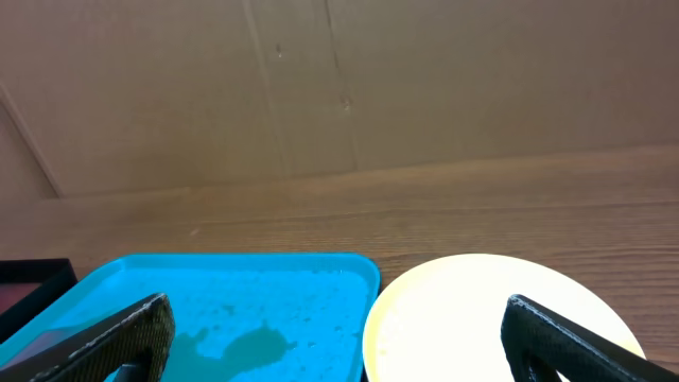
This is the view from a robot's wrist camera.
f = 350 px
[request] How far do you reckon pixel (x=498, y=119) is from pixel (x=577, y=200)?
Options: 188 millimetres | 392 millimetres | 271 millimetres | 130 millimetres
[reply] 188 millimetres
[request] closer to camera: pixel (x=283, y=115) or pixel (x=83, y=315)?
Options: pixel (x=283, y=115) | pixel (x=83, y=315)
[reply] pixel (x=83, y=315)
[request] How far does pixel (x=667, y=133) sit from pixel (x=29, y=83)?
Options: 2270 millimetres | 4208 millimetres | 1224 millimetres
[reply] 1224 millimetres
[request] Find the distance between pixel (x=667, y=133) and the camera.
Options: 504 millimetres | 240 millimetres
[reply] 504 millimetres
